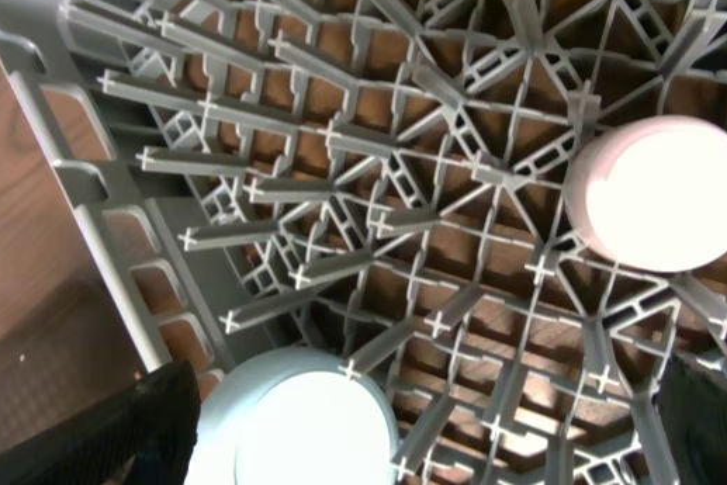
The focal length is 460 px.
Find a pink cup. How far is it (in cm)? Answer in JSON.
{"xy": [660, 184], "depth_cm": 16.6}
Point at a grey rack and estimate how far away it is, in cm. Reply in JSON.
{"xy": [276, 241], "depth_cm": 32.3}
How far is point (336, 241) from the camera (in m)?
0.316
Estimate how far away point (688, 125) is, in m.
0.161
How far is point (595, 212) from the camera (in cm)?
17.8
